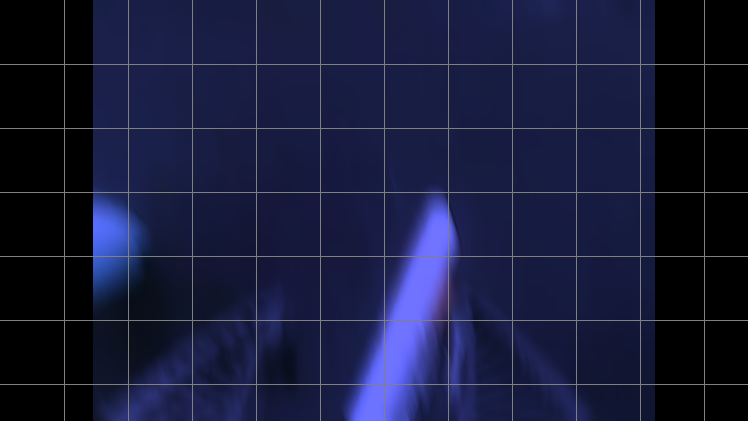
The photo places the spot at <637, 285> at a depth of 0.299 metres.
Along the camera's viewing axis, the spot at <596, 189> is 0.317 metres out.
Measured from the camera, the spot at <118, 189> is 0.303 metres away.
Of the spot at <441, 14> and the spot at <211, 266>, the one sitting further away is the spot at <441, 14>.
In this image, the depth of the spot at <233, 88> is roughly 0.330 metres.
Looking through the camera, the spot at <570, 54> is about 0.349 metres away.
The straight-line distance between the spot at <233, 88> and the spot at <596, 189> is 0.194 metres.
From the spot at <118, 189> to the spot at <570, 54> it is 0.250 metres.
